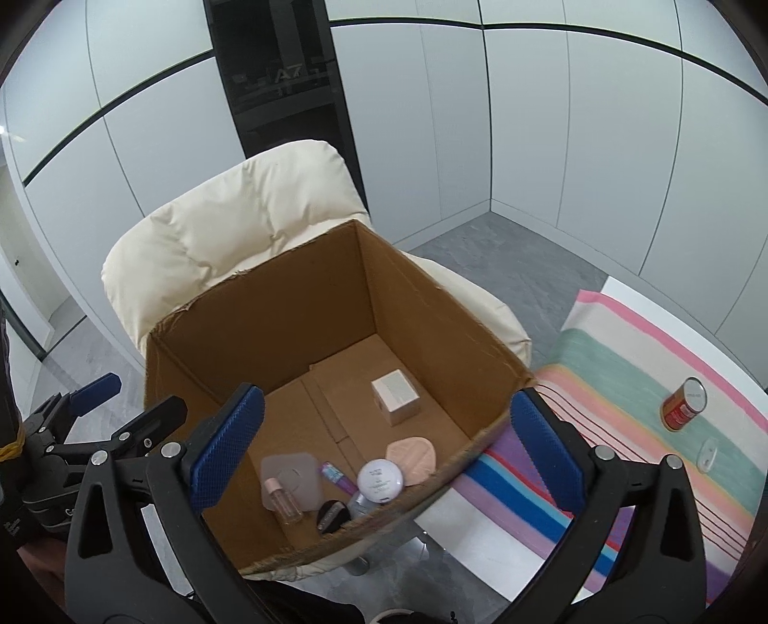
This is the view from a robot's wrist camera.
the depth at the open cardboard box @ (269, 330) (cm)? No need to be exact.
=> 37 cm
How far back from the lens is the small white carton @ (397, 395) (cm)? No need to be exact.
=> 36 cm
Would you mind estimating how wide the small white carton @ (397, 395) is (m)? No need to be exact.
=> 0.05 m
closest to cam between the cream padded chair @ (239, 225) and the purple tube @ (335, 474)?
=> the purple tube
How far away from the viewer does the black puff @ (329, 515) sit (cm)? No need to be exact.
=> 28 cm
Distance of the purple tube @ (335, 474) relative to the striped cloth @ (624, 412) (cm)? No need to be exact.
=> 40 cm
